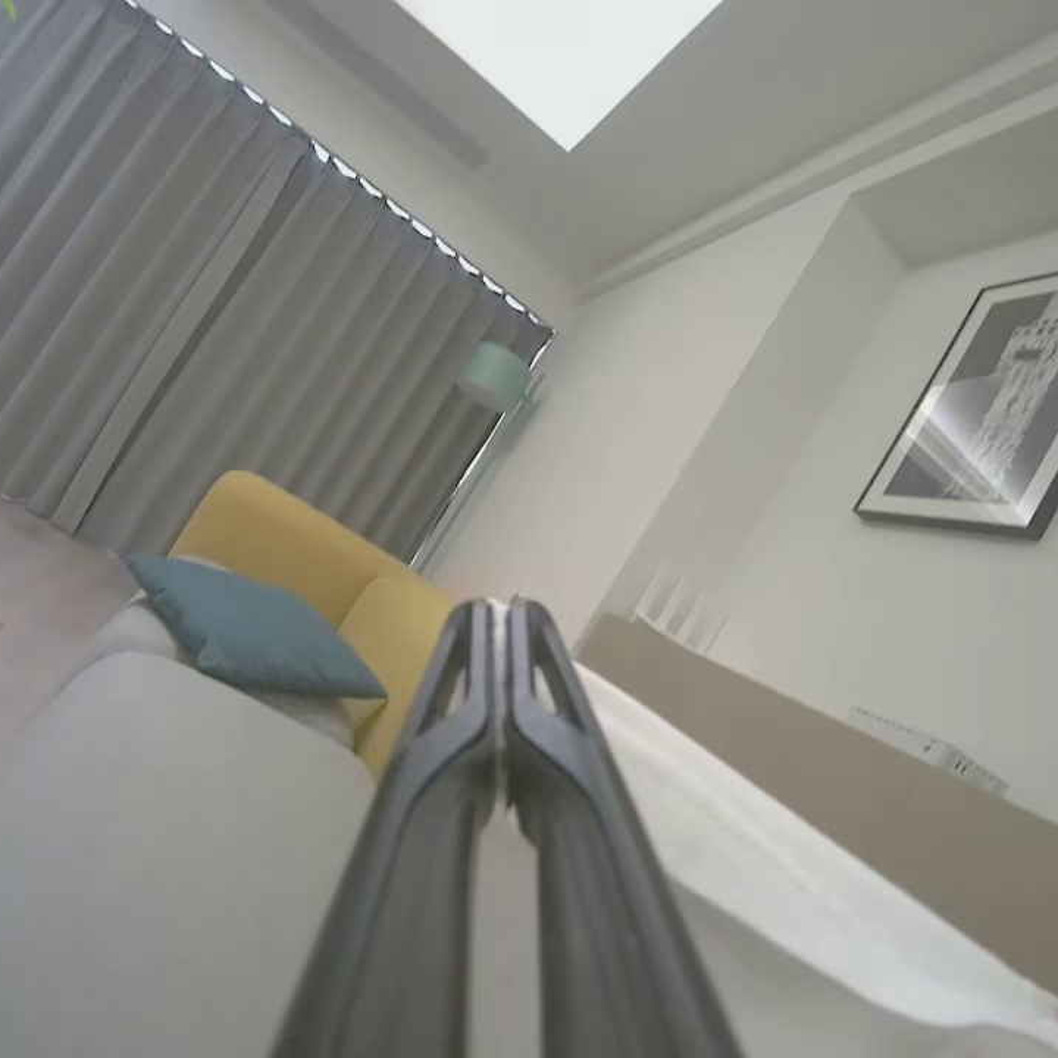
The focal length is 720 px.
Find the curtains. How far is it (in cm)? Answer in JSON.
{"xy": [143, 325], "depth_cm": 311.1}
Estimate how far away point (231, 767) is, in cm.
101.5
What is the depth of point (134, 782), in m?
0.829
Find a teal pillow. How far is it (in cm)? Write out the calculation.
Position in the image: (254, 638)
Edge pixels: (146, 597), (380, 682)
Size in the image = sqrt((380 - 146)**2 + (682 - 597)**2) = 249 px
Actual size ~ 52.8 cm
Depth = focal length * actual size / size in the image = 720 * 52.8 / 249 = 152.7 cm
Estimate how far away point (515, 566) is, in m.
2.441
